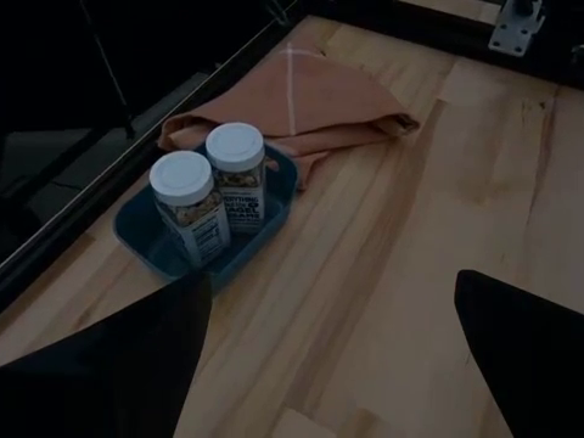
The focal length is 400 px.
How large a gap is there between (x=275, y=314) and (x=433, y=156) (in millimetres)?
264

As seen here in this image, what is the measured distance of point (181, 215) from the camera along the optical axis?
29.6cm

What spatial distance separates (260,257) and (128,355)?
0.313 meters

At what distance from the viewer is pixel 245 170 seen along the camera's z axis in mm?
309

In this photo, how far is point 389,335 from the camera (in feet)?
1.086

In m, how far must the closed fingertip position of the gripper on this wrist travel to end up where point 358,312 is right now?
0.246

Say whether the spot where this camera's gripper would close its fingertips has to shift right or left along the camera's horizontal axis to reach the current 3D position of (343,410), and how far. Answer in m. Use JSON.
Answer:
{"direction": "right", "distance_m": 0.027}

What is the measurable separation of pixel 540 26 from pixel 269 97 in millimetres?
391

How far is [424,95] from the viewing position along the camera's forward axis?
526 mm

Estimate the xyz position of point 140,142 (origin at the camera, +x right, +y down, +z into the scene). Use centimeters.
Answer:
(-16.9, -8.5, 44.3)

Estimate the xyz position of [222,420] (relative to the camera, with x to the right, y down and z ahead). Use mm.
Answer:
(-52, 151, 293)

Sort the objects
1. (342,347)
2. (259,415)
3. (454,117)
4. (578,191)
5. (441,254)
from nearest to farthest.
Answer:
(259,415) < (342,347) < (441,254) < (578,191) < (454,117)

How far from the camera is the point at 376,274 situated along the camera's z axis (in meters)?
0.365

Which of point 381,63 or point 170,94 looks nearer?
point 381,63

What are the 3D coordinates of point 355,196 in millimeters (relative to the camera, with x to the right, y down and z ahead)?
(68, -24, 420)

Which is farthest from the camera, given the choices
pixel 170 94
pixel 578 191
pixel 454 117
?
pixel 170 94

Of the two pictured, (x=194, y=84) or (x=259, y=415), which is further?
(x=194, y=84)

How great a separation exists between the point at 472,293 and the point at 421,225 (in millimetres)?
312

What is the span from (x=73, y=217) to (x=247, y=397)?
24.1 centimetres

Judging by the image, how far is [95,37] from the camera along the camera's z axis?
1408 millimetres

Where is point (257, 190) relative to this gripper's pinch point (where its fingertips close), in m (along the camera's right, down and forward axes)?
(-0.041, -0.044, 0.220)

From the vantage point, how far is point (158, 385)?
0.246ft

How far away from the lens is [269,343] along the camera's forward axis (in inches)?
12.89

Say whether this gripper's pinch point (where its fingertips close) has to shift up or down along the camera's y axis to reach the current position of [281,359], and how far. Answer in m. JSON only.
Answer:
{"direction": "down", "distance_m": 0.094}

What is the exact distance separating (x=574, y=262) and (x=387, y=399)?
234 mm

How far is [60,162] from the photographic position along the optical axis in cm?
163.1

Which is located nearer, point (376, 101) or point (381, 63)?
point (376, 101)
